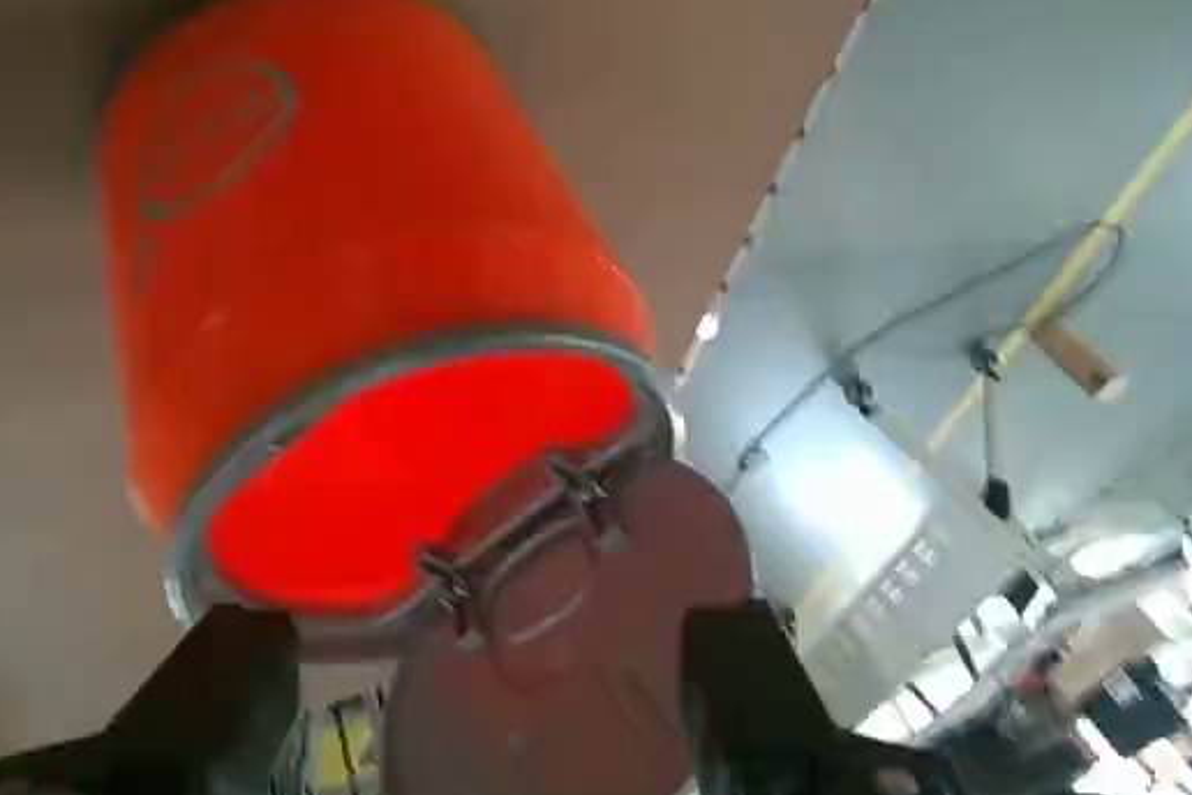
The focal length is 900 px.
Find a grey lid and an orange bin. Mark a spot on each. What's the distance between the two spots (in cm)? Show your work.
Grey lid: pixel (537, 752), depth ≈ 26.1 cm
Orange bin: pixel (373, 306), depth ≈ 22.7 cm
Gap in the image plane ≈ 13.6 cm
Depth gap = 26.1 - 22.7 = 3.4 cm
Distance = √(gap in the image plane² + depth gap²) = √(13.6² + 3.4²) = 14.0 cm
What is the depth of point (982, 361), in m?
2.425
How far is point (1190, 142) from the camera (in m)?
2.092
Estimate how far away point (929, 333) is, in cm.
223.3
